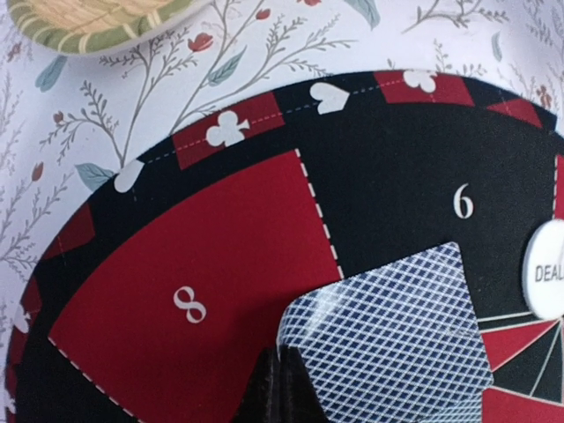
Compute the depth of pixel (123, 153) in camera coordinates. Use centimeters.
10.9 centimeters, roughly.

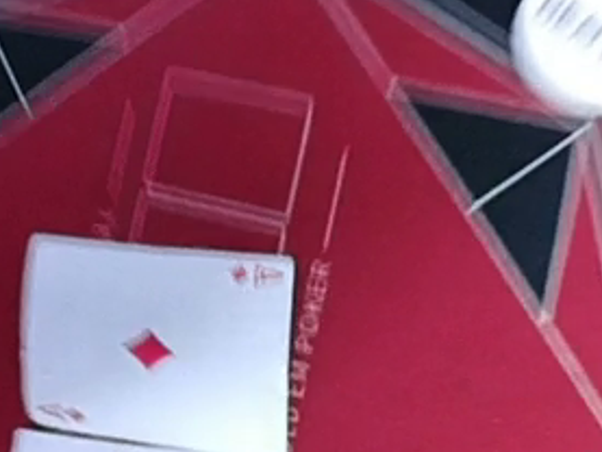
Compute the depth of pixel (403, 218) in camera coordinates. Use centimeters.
21.6 centimeters, roughly.

